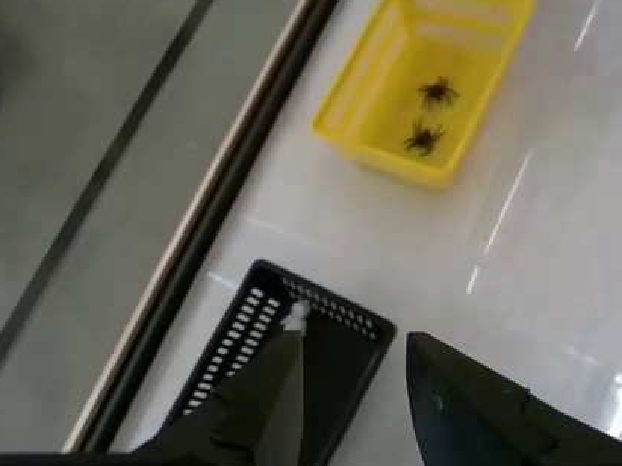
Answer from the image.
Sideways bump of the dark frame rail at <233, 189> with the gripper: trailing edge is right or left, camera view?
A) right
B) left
A
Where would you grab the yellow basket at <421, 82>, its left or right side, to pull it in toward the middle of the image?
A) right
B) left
B
